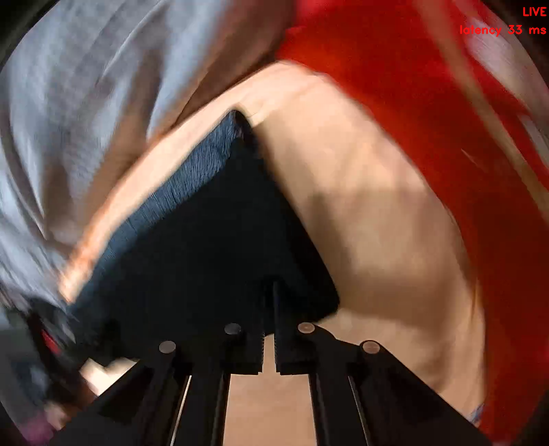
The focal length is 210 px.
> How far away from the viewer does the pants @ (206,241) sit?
roughly 6.5 in
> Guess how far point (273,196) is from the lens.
roughly 5.8 in
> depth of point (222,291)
roughly 6.0 in
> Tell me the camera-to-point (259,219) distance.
roughly 5.8 in
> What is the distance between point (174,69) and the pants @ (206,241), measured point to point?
roughly 6.7 in
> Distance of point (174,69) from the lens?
roughly 5.7 in
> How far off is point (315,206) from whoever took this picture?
roughly 5.6 in
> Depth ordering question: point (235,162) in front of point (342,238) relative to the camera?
nope
